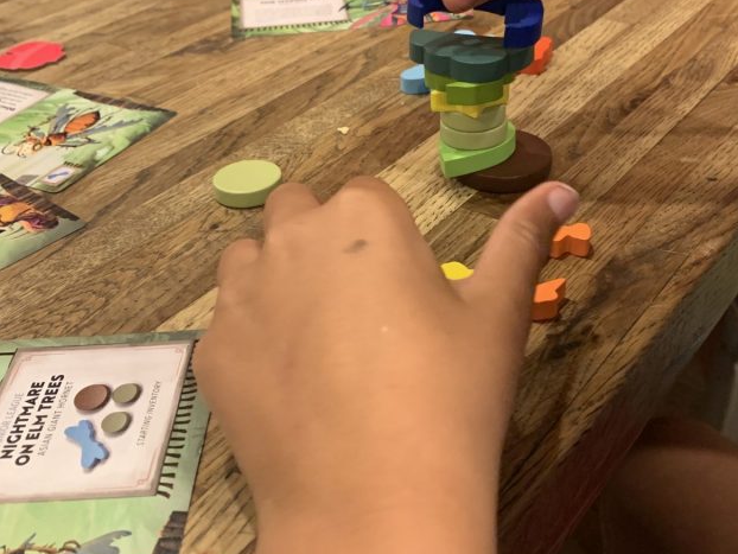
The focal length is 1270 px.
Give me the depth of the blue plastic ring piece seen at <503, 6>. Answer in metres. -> about 0.455 metres
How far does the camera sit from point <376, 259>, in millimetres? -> about 352 millimetres
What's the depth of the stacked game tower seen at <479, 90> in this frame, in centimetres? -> about 42.7 centimetres
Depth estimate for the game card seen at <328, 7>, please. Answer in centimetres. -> about 57.7 centimetres
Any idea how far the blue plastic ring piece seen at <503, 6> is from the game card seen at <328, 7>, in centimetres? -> about 14.2 centimetres
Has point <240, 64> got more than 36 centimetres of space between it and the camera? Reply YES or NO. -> YES
